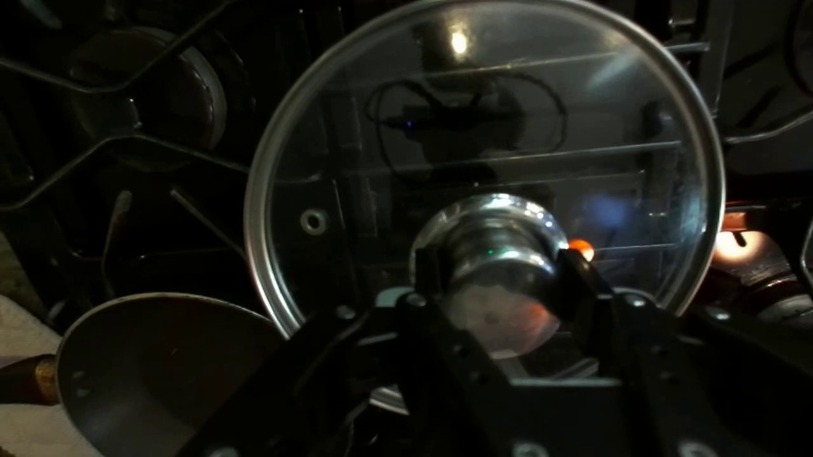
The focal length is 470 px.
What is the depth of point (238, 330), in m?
0.330
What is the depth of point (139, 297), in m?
0.273
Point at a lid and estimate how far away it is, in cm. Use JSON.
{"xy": [517, 97], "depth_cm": 17.5}
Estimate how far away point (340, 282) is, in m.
0.203
